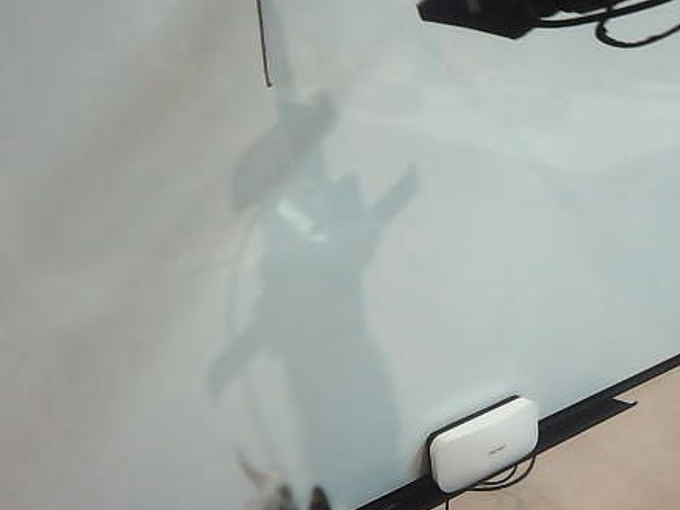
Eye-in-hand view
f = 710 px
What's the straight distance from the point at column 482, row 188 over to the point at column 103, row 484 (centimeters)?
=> 41.0
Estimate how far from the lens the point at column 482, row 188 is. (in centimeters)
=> 66.2
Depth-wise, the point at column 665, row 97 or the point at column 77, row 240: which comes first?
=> point at column 77, row 240
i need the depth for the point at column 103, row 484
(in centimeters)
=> 57.4
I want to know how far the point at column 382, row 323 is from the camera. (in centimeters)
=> 65.3
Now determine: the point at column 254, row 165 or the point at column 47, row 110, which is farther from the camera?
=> point at column 254, row 165
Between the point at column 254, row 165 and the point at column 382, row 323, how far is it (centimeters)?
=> 19.8
